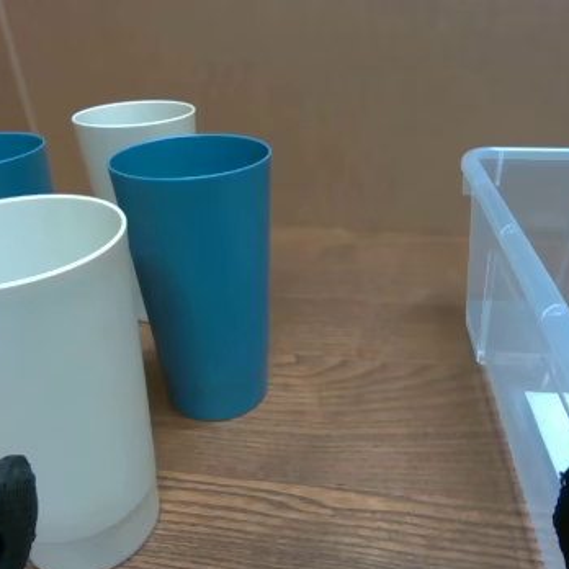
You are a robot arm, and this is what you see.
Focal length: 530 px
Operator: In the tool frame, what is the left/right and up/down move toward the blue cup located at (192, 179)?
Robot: 5.2 centimeters left, 1.0 centimeters up
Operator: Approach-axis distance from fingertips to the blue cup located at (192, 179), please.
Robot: 18.3 centimeters
